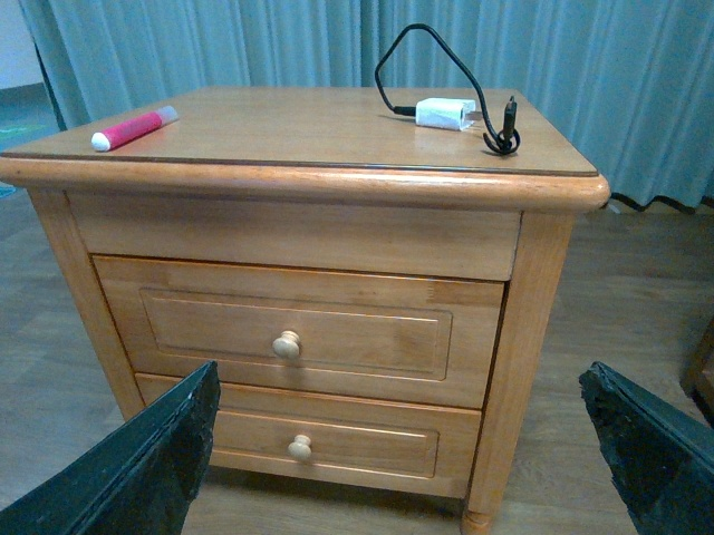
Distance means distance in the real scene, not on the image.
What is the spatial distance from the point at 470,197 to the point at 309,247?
13.2 centimetres

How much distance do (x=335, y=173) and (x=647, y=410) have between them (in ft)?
0.87

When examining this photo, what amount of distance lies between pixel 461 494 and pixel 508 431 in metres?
0.12

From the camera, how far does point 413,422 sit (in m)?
0.45

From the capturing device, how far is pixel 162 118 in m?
0.44

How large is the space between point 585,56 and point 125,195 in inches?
53.42

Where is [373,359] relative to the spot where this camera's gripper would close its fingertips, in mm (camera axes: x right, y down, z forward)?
(7, 59, 316)

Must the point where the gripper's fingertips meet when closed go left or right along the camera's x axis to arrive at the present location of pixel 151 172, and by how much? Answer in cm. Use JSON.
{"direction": "left", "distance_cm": 16.5}

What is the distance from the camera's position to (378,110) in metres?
0.49

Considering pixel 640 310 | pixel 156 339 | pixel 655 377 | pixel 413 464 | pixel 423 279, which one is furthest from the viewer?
pixel 640 310

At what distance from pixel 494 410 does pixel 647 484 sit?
367 mm

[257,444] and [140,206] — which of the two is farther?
[257,444]

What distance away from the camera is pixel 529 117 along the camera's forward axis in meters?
0.45

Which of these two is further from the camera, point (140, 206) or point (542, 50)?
point (542, 50)

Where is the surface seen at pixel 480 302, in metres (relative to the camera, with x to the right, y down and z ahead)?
(0.101, 0.024, 0.366)

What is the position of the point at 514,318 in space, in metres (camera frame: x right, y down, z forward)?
(0.130, 0.037, 0.367)

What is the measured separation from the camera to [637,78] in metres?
1.28

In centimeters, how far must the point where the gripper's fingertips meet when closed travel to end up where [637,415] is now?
4.8

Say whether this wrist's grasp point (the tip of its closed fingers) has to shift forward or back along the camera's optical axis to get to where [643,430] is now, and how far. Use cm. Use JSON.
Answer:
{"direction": "back", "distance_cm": 2.0}

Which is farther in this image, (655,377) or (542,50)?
(542,50)

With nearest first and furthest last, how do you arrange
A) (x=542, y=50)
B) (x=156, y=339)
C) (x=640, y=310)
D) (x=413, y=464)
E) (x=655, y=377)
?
(x=156, y=339) → (x=413, y=464) → (x=655, y=377) → (x=640, y=310) → (x=542, y=50)

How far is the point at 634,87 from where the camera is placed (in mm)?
1292

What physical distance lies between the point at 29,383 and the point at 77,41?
3.798 ft

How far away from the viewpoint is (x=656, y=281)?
1.10m

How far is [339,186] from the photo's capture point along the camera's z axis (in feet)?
1.04

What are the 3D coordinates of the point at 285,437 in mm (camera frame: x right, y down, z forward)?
(-81, 184, 496)

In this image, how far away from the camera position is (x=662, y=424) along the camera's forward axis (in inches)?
3.01
